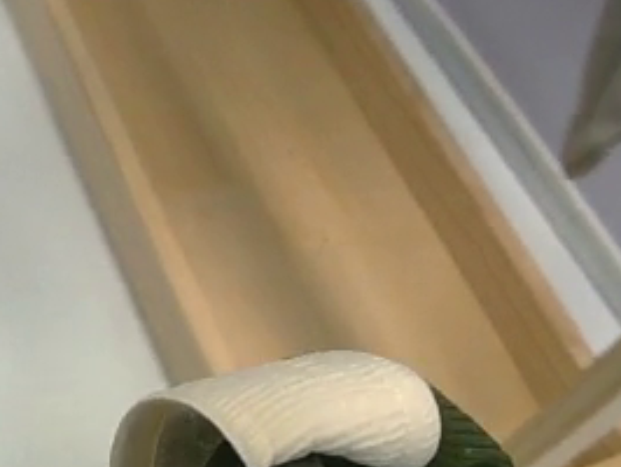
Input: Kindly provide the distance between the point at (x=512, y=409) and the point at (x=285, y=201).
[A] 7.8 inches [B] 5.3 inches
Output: [A]
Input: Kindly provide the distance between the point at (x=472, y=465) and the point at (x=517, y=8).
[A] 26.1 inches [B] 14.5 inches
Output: [A]
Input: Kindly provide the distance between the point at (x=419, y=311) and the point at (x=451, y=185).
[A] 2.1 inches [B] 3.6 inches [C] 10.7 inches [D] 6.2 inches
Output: [B]
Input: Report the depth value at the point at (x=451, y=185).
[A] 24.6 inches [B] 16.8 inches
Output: [A]
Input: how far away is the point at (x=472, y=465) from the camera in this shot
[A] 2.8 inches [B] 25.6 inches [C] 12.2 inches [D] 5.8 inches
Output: [D]
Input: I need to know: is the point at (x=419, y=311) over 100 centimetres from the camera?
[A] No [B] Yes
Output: [A]
